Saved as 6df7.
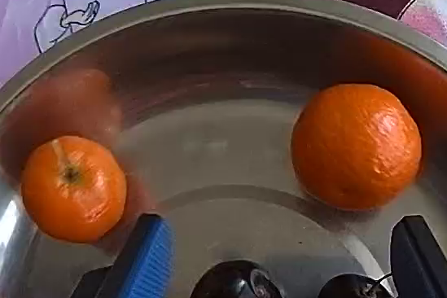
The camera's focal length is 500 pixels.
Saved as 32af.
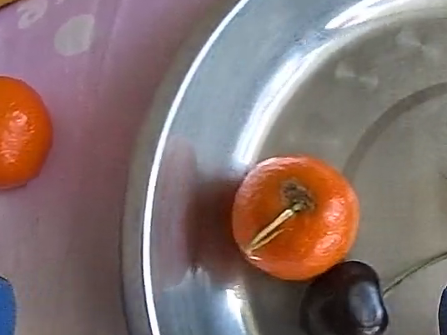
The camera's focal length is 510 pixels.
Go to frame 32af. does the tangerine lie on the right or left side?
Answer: Right
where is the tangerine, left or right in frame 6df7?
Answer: Right
